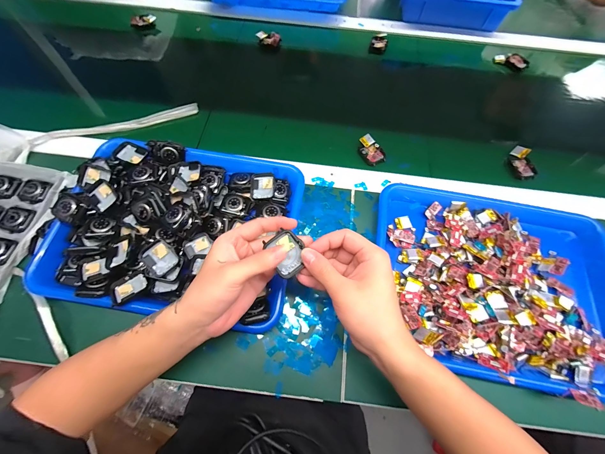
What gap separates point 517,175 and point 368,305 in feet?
1.357

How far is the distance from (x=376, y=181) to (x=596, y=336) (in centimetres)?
35.5

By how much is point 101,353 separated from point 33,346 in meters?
0.165

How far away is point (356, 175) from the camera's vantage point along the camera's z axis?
43.6 cm

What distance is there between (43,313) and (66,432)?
14.2 centimetres

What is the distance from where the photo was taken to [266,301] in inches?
12.88

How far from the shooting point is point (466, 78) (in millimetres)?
1024

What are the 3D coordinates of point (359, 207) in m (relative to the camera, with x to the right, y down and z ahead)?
(0.092, -0.032, 0.413)

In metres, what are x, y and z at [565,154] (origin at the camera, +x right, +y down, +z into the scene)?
(1.068, -0.293, 1.041)

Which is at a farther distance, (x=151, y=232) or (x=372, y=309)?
(x=151, y=232)

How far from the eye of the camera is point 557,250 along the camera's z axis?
41.0 centimetres

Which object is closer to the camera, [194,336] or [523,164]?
[194,336]

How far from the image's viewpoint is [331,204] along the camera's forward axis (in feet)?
1.351

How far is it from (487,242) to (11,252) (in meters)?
0.673

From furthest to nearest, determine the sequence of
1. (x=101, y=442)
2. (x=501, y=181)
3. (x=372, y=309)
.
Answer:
(x=101, y=442)
(x=501, y=181)
(x=372, y=309)

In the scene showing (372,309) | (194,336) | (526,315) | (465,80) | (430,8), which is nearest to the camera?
(372,309)

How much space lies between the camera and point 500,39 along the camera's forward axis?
0.611 m

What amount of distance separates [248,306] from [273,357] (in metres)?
0.092

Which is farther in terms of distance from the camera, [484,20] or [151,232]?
[484,20]

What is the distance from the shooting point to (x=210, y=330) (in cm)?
25.6

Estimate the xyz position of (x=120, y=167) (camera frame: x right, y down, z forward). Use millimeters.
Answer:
(-279, -91, 392)

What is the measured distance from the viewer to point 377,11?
2.626 ft

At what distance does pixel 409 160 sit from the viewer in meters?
0.456
